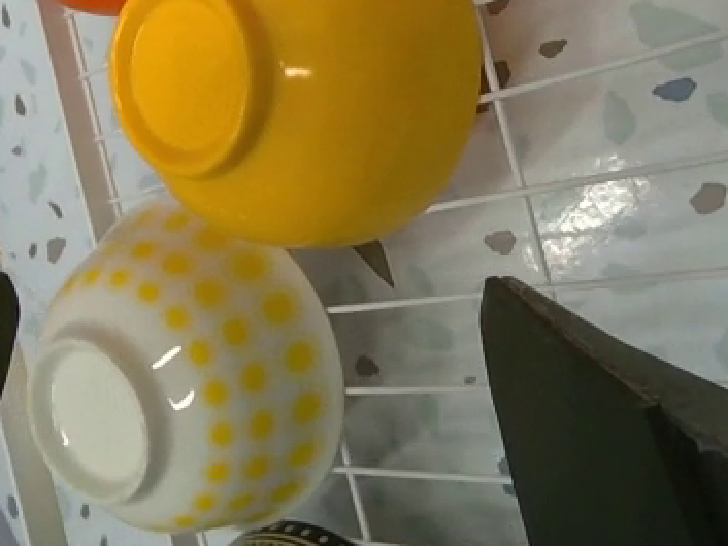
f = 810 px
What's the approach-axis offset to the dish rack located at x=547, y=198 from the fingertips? 78 millimetres
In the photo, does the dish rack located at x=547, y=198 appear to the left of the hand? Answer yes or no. No
